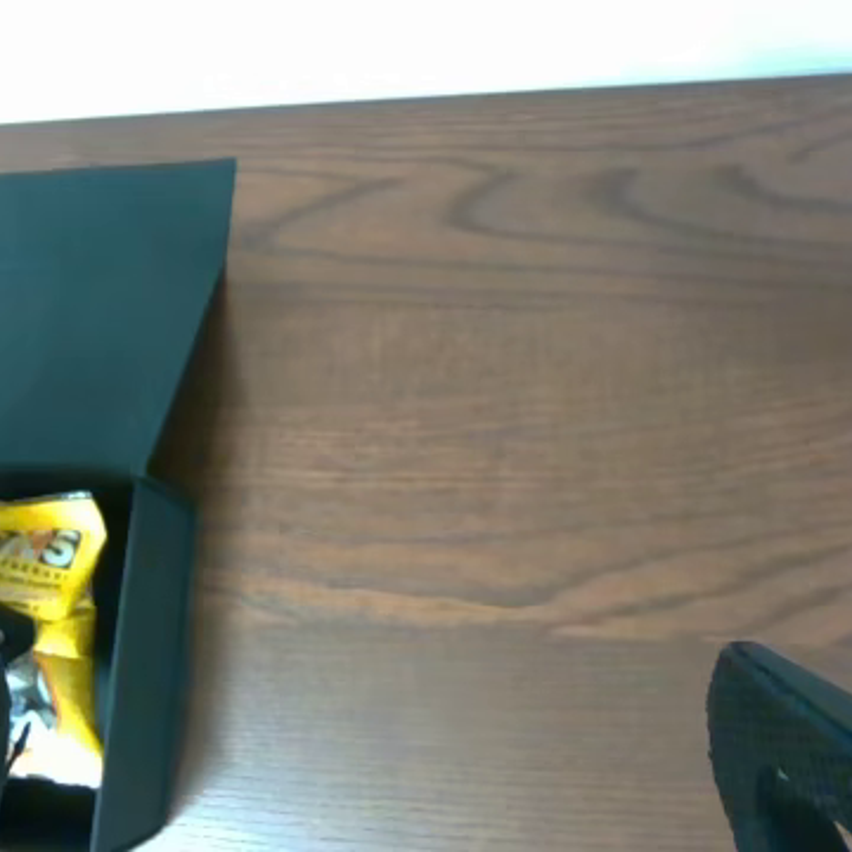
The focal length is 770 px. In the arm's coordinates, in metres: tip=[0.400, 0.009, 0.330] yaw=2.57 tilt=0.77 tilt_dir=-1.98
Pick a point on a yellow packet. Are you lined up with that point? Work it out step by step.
Yellow packet: pixel (15, 552)
Going straight down, the gripper lands at: (449, 688)
Error right in the image ~ -0.211 m
Error up in the image ~ 0.063 m
Image right, in the arm's axes = (cos(yaw), sin(yaw)) = (cos(2.57), sin(2.57)) = (-0.841, 0.541)
Image up, in the arm's axes = (-sin(yaw), cos(yaw)) = (-0.541, -0.841)
Move = error right * image right + error up * image up = -0.211 * (-0.841, 0.541) + 0.063 * (-0.541, -0.841) = (0.143, -0.167) m
Target = tip + move = (0.400, 0.009) + (0.143, -0.167) = (0.543, -0.158) m
Distance to move = sqrt(0.143**2 + (-0.167)**2) = 0.220 m
Lined up (within 0.02 m)? 0.220 >= 0.02, so no
